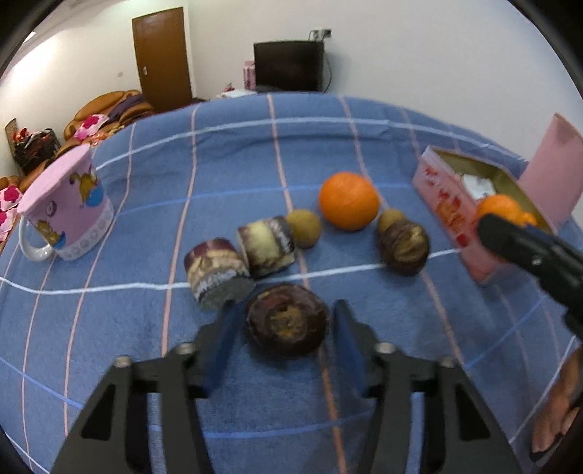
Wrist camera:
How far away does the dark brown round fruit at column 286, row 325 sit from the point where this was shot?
~10.1 centimeters
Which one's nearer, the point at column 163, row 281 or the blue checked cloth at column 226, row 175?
The point at column 163, row 281
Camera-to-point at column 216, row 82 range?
~240.7 centimeters
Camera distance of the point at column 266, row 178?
~20.7 centimeters
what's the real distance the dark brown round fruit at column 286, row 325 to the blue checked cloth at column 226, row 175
~16.3 centimeters
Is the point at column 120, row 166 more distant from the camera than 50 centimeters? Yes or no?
No
